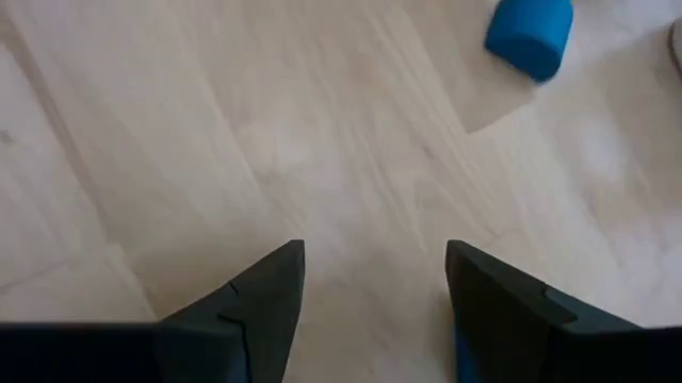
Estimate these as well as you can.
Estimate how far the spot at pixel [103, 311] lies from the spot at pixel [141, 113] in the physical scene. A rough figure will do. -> about 0.06 m
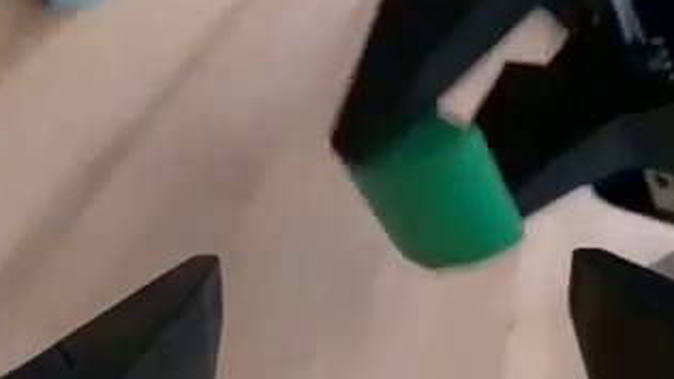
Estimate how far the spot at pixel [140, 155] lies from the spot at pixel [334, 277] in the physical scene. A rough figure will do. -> about 0.09 m
